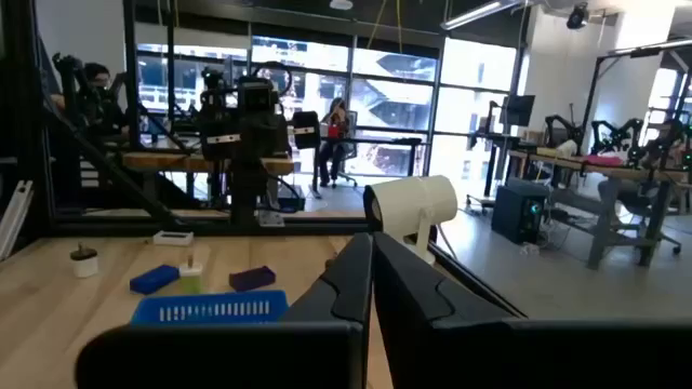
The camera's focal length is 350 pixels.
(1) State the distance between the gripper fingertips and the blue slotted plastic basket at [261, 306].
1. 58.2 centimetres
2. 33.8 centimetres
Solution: 2.
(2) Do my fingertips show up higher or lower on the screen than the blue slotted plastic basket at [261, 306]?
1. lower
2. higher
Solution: 2.
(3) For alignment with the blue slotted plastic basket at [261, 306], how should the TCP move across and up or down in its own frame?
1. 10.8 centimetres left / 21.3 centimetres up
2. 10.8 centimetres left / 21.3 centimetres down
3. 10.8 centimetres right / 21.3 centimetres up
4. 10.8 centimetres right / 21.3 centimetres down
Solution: 2.
